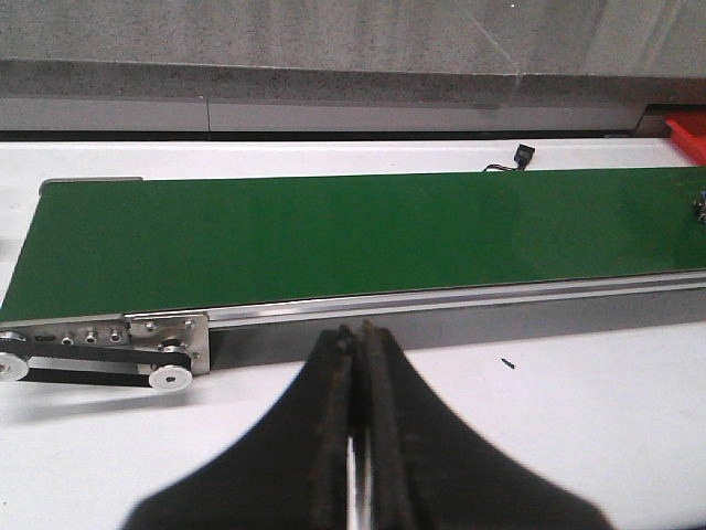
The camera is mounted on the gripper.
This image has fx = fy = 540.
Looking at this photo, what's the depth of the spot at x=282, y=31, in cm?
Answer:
I'd say 67.8 cm.
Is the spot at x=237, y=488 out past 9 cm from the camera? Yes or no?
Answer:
No.
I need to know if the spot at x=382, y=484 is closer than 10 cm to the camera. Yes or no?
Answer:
Yes.
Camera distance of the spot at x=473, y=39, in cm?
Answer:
About 73.1 cm from the camera.
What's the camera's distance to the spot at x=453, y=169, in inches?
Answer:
26.0 in.
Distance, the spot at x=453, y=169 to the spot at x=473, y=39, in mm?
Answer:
About 201 mm, straight-line.
